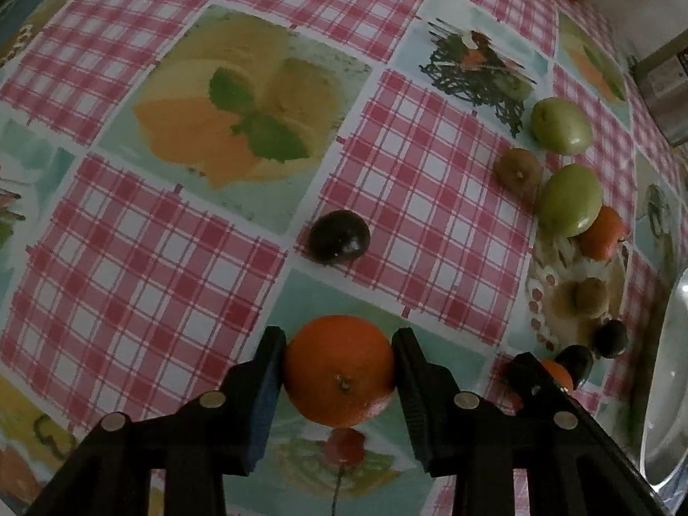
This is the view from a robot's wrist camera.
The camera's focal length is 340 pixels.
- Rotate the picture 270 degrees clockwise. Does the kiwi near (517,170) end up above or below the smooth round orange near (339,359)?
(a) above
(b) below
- a
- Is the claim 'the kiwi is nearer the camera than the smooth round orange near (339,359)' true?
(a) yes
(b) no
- b
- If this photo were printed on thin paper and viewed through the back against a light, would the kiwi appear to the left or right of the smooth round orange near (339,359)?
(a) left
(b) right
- a
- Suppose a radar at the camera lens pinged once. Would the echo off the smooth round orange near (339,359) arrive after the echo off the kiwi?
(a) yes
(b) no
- b
